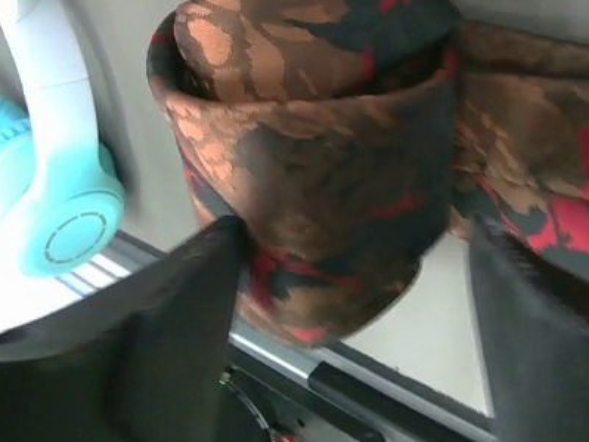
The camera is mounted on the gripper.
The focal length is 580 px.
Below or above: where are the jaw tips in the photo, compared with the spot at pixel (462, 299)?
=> above
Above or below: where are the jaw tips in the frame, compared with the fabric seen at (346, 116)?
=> below
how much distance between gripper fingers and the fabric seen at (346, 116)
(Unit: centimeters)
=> 3.9 centimeters
